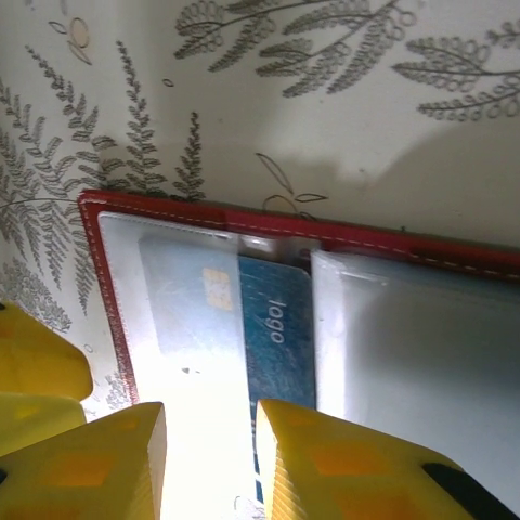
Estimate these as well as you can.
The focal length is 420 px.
Laterally, the pocketed credit card at (276,289) lies away from the gripper tips by 0.015m right.
From the viewpoint of this photo, the pocketed credit card at (276,289) is 0.100m away.
